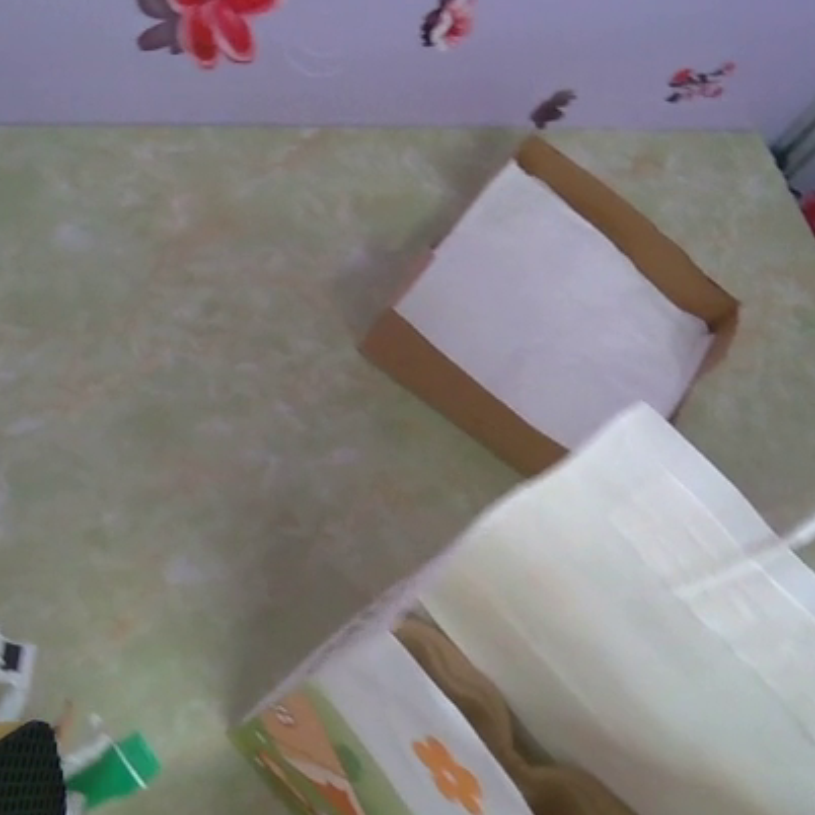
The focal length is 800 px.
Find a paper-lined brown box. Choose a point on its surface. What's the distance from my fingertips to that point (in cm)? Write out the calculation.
Where the fingertips would meet: pixel (439, 714), depth ~ 9.5 cm
Paper-lined brown box: pixel (554, 313), depth ~ 56.8 cm
Forward = object depth - fingertip depth = 56.8 - 9.5 = 47.3 cm
Right of the fingertips ~ 8.8 cm
Down from the fingertips ~ -13.8 cm
Straight-line distance = sqrt(forward**2 + right**2 + down**2) = sqrt(47.3**2 + 8.8**2 + (-13.8)**2) = 50.1 cm
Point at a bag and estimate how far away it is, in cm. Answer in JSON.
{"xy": [694, 708], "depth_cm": 32.4}
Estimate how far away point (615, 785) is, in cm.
39.6
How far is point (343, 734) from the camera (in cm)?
25.5
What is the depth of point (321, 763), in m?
0.300
